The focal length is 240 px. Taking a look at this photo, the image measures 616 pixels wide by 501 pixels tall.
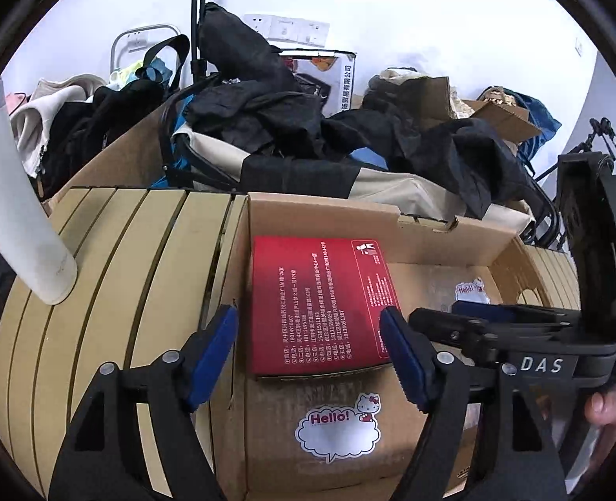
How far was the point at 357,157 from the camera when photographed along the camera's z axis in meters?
0.466

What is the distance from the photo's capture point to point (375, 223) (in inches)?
7.79

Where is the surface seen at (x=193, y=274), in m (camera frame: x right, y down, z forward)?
(-0.101, 0.021, 0.196)

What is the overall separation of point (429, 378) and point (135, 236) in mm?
269

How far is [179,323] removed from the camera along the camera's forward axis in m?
0.166

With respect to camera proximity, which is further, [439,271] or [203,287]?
[439,271]

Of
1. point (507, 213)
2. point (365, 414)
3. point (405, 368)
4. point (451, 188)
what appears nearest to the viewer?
point (405, 368)

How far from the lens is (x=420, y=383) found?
6.4cm

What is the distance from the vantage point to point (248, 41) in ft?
1.169

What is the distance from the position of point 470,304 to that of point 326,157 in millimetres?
278

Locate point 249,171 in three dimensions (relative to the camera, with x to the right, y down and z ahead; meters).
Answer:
(-0.084, -0.113, 0.330)

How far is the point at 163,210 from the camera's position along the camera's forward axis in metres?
0.235

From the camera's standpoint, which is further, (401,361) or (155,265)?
(155,265)

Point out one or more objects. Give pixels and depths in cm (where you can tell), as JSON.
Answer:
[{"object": "open cardboard box", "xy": [321, 216], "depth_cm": 18.7}, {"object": "slatted yellowish table", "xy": [113, 271], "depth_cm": 17.7}, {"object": "red box", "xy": [321, 306], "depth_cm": 15.6}, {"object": "white bottle", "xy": [27, 216]}]

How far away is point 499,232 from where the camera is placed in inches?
8.44

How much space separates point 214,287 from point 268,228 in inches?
2.69

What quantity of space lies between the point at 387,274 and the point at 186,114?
358 mm

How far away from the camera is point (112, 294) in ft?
0.535
